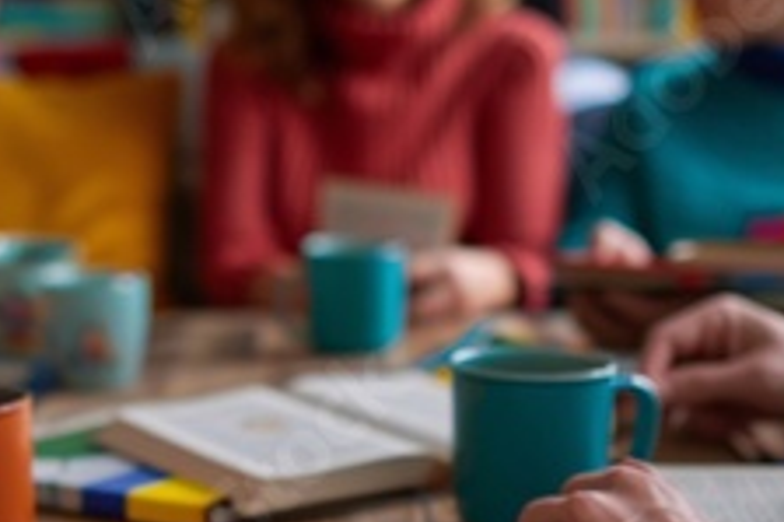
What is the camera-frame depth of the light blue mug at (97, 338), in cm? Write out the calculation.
Edges: (97, 271), (97, 391)
Real size across the line of sight ~ 10.4 cm
Size in pixels = 391 - 271 = 120 px
Focal length ~ 1530 px
Distance from the camera = focal length * real size / size in pixels = 1530 * 10.4 / 120 = 132.6 cm
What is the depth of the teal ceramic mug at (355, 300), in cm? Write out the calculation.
Edges: (350, 238), (350, 354)
Real size across the line of sight ~ 11.1 cm
Size in pixels = 354 - 238 = 116 px
Distance from the camera = focal length * real size / size in pixels = 1530 * 11.1 / 116 = 146.4 cm
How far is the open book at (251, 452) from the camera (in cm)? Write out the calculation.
Edges: (100, 434), (444, 476)
Real size across the line of sight ~ 23.8 cm
Size in pixels = sqrt((444 - 100)**2 + (476 - 434)**2) = 347 px
Distance from the camera = focal length * real size / size in pixels = 1530 * 23.8 / 347 = 104.9 cm
